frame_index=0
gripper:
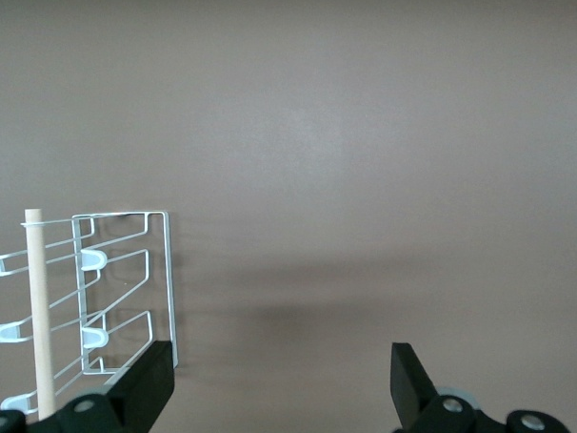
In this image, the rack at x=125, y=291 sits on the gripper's left.
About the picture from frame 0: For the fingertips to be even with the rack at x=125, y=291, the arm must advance 34.9 cm.
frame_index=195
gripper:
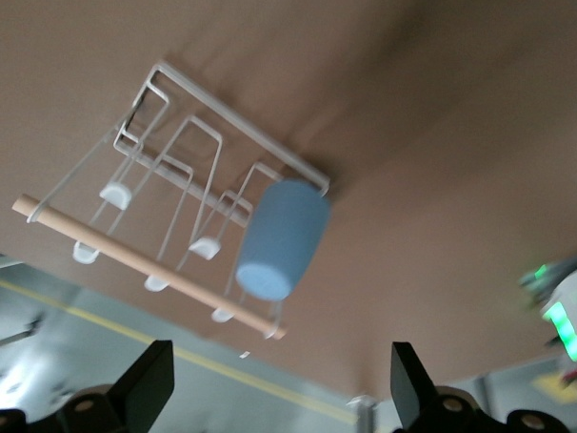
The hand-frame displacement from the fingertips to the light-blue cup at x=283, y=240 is 1.2 cm to the left, 1.8 cm up and 17.6 cm forward.
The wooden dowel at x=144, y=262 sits 19.2 cm from the gripper's fingertips.
